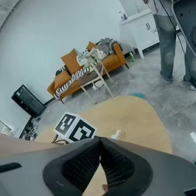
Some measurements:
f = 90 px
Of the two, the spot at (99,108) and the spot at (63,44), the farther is the spot at (63,44).
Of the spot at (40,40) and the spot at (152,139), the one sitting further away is the spot at (40,40).
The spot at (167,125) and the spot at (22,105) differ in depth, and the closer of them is the spot at (167,125).
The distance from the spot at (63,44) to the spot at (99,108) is 1.98 m.
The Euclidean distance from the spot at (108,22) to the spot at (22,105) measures 3.32 m.
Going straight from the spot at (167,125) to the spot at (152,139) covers 0.54 m.
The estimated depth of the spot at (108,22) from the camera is 1.54 m.
